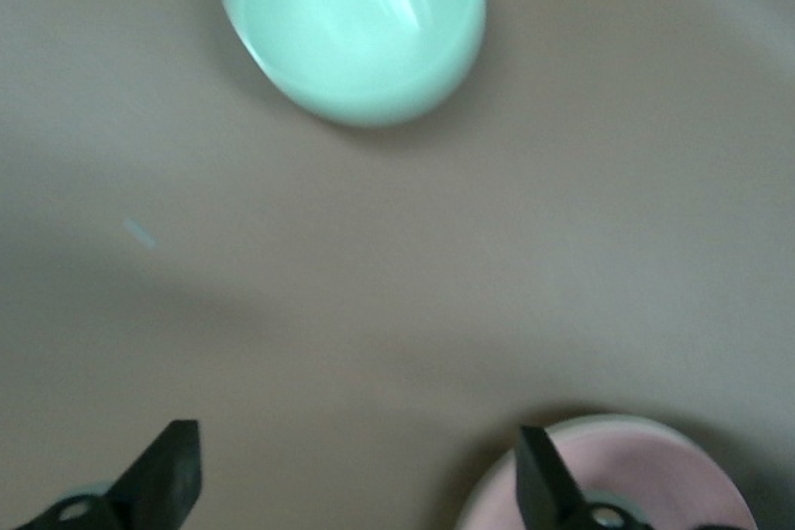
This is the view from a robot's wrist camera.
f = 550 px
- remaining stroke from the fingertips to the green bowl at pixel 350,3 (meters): 0.180
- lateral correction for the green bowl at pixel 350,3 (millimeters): 16 to the left
